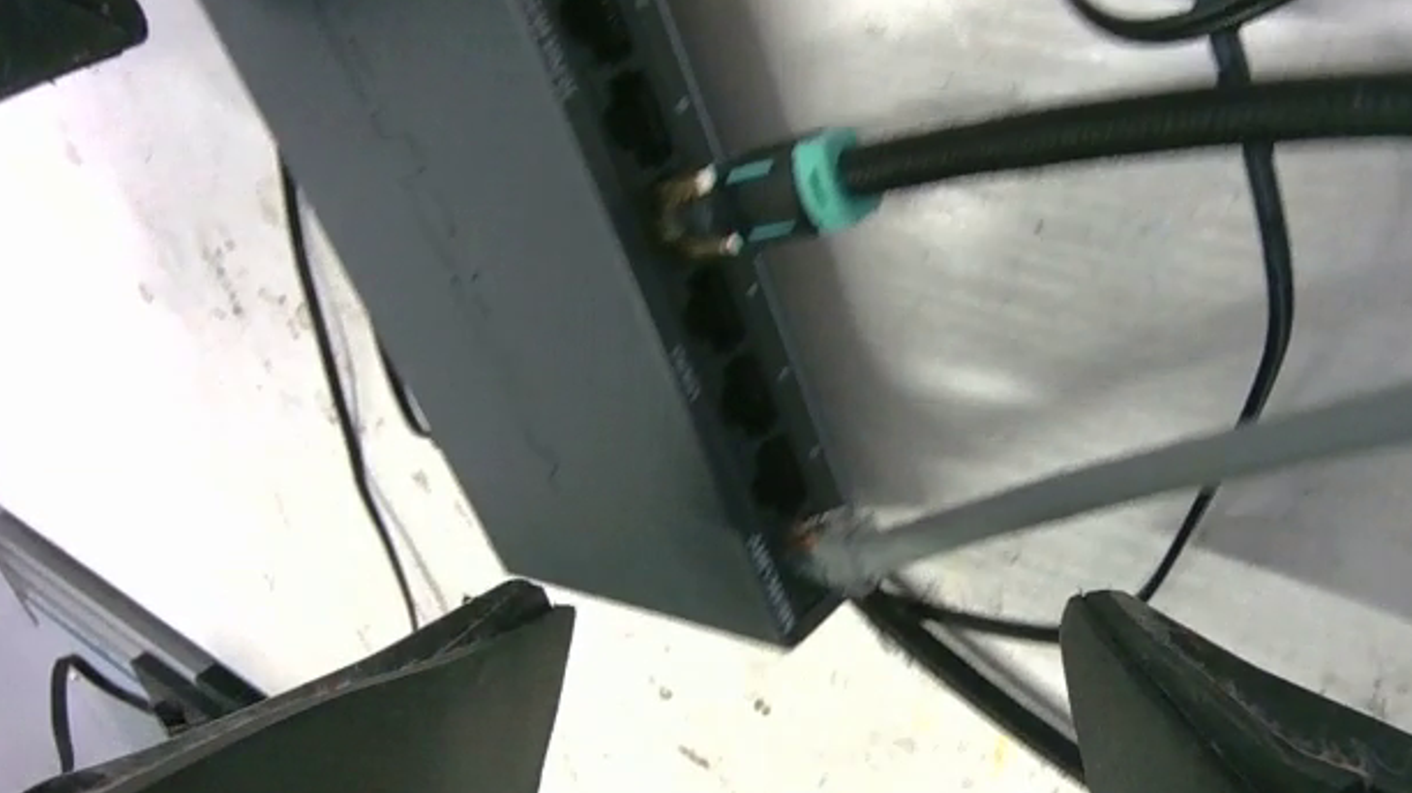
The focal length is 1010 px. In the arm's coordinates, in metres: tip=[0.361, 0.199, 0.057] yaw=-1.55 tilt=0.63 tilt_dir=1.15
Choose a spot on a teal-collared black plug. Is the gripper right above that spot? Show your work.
Teal-collared black plug: at (774, 199)
Spot straight below the gripper: (863, 544)
Gap right in the image ≈ -0.013 m
Gap up in the image ≈ 0.054 m
Image right, in the arm's axes = (cos(yaw), sin(yaw)) = (cos(-1.55), sin(-1.55)) = (0.021, -1.000)
Image up, in the arm's axes = (-sin(yaw), cos(yaw)) = (1.000, 0.021)
Move = gap right × image right + gap up × image up = -0.013 × (0.021, -1.000) + 0.054 × (1.000, 0.021) = (0.054, 0.014) m
New position = tip + move = (0.361, 0.199) + (0.054, 0.014) = (0.415, 0.213) m
Length of the move = √(0.054² + 0.014²) = 0.056 m
Lined up (within 0.02 m)? 0.056 ≥ 0.02, so no
